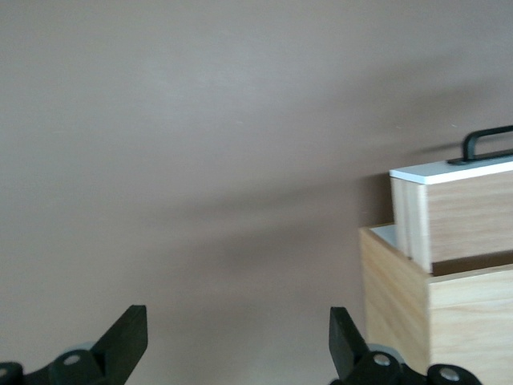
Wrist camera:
**Give me the in-plane correction for aiming the gripper at the black handle at pixel (470, 139).**
0.261 m right, then 0.111 m up

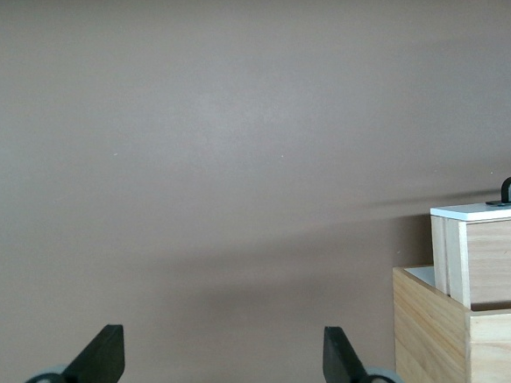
**Give me the in-plane correction for aiming the gripper at the black handle at pixel (507, 188).**
0.343 m right, then 0.060 m up

